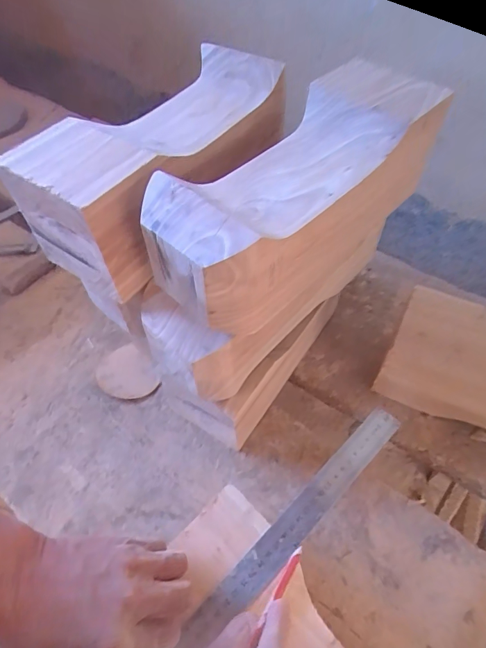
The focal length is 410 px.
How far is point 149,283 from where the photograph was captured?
40.3cm

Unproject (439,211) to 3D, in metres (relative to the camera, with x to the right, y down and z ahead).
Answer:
(0.362, -0.208, 0.756)

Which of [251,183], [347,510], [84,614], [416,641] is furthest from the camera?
[347,510]

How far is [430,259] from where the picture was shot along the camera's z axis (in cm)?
82.3

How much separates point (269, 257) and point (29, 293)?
0.605m

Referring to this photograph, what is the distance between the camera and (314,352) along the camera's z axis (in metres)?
0.616

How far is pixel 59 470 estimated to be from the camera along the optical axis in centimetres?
51.7

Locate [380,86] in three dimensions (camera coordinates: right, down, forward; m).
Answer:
(0.130, -0.224, 0.386)

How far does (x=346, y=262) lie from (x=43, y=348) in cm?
48.4

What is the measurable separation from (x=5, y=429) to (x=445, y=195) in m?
0.796

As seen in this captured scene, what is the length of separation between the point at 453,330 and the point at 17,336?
643 mm

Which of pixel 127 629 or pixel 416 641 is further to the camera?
pixel 416 641

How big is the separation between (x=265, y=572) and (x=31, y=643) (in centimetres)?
17.7

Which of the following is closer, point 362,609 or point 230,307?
point 230,307

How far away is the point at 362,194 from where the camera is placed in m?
0.363

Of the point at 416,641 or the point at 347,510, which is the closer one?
the point at 416,641

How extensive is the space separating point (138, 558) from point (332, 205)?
0.306 metres

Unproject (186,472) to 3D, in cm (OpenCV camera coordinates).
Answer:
(-7.2, 18.9, 52.0)

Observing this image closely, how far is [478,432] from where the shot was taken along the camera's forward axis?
53.4 cm

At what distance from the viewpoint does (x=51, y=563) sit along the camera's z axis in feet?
0.932

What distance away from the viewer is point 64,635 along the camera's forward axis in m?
0.257

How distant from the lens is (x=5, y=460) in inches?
21.00

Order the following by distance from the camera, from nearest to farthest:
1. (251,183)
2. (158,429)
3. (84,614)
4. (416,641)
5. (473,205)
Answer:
(84,614), (251,183), (416,641), (158,429), (473,205)
